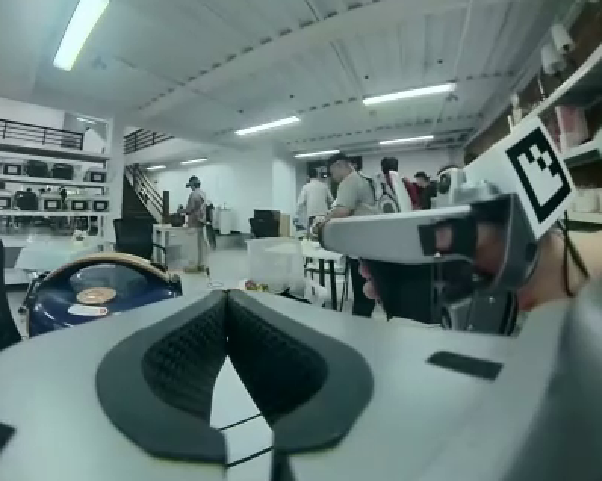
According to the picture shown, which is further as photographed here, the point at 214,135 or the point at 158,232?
the point at 214,135

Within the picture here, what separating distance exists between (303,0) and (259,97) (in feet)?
6.222

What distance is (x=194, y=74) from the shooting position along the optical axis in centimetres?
214.6

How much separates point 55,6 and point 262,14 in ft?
6.132

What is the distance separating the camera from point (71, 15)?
504 mm

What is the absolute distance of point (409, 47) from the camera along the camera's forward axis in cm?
205.3

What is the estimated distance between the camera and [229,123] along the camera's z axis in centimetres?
393.7

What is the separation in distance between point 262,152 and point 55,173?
4.001 metres

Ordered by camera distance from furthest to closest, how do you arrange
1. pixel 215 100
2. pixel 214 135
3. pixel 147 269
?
pixel 214 135 → pixel 215 100 → pixel 147 269

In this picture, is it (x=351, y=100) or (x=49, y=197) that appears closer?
(x=49, y=197)

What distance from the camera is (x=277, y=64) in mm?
2200

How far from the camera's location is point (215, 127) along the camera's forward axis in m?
4.091

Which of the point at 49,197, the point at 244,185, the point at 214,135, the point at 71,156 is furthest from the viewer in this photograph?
the point at 244,185

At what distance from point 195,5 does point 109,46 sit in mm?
1111

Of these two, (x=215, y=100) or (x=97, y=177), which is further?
(x=215, y=100)

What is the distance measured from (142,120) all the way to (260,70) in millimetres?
2324

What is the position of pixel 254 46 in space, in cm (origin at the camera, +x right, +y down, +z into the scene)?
(-35.6, -202.2, 182.4)

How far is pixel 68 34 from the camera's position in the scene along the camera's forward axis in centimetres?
62.1

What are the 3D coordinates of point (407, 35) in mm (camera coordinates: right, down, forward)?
(1314, -2007, 1843)

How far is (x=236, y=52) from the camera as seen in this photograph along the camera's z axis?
187.4 cm

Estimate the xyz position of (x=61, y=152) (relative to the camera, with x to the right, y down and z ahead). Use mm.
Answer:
(-3024, -996, 1710)

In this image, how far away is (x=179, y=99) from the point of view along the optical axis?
245.3cm

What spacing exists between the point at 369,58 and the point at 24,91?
15.215 ft
